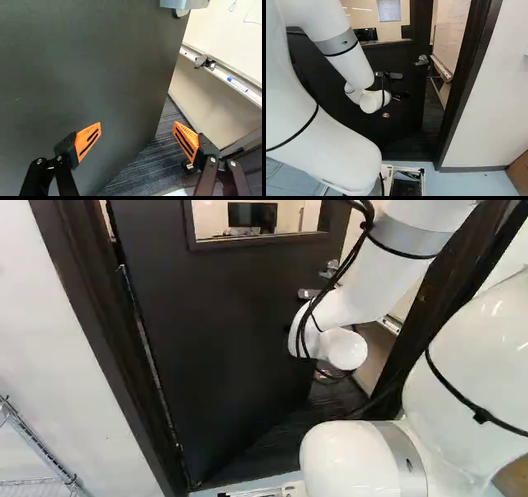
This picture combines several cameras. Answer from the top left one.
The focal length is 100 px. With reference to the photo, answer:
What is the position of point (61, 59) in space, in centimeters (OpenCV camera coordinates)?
(-12.6, -7.3, 16.5)

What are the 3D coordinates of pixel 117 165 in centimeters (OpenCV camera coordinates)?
(-11.9, 45.8, 69.0)

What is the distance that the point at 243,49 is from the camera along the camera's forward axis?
0.488 meters

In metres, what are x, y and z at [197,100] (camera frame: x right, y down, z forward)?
(0.642, -0.013, 0.982)

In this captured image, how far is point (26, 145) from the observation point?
19.8 centimetres

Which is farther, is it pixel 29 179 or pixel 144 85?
pixel 144 85

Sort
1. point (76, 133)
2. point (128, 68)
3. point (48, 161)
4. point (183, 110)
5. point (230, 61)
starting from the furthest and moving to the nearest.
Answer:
point (183, 110)
point (230, 61)
point (128, 68)
point (76, 133)
point (48, 161)

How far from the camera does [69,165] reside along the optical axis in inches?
4.10

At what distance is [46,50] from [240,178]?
28.2 centimetres

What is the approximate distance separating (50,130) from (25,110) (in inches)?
2.76

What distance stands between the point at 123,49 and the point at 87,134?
7.89 inches

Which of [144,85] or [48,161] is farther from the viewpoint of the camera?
[144,85]

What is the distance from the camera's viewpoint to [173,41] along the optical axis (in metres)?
0.348

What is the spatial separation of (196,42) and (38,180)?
1033mm

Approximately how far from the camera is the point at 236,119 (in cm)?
66.7

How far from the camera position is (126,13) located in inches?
7.58

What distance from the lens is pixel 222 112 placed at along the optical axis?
0.763 metres

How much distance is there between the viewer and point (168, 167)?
2.714 feet

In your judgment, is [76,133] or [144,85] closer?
[76,133]

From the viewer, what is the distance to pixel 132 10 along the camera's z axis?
0.197m

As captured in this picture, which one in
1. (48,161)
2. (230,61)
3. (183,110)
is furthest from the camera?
(183,110)

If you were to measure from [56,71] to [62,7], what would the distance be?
9.6cm

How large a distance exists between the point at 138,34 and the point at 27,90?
0.251 meters
